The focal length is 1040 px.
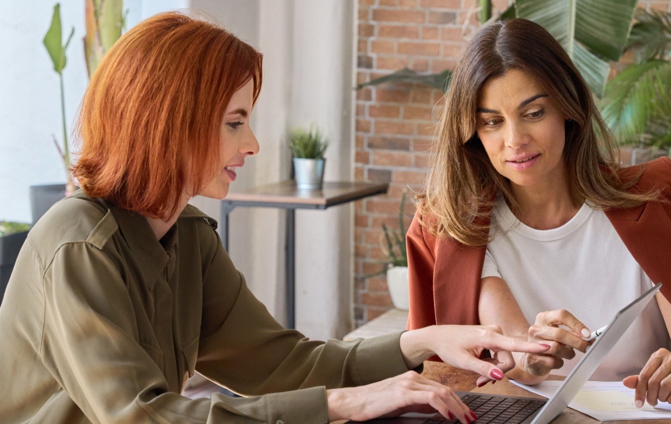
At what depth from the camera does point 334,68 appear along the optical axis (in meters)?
5.13

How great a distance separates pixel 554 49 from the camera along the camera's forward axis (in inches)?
82.7

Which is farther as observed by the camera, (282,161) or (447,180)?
(282,161)

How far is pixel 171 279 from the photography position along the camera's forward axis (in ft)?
5.39

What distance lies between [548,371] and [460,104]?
648 mm

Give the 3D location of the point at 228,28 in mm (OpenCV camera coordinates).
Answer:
(-451, -774, 4419)

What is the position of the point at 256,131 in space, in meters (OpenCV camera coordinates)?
(-0.36, -0.37, 4.84)

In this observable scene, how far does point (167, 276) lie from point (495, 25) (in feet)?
3.00

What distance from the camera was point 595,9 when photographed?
3374 mm

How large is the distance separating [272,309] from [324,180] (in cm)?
67

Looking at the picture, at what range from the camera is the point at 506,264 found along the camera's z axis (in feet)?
7.08

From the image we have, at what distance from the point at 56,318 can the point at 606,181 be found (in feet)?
4.03

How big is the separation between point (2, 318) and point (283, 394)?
419mm

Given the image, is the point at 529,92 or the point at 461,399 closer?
the point at 461,399

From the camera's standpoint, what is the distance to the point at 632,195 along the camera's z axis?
210cm

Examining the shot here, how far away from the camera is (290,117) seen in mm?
5185

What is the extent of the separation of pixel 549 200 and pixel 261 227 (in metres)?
2.90

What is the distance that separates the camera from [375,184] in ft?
15.8

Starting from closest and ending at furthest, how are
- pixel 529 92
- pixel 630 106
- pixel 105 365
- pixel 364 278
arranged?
pixel 105 365
pixel 529 92
pixel 630 106
pixel 364 278

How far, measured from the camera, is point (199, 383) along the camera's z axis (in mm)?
4421

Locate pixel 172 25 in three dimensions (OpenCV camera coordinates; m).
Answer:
(-0.24, -0.28, 1.57)

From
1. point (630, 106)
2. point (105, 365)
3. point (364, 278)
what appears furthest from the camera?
point (364, 278)
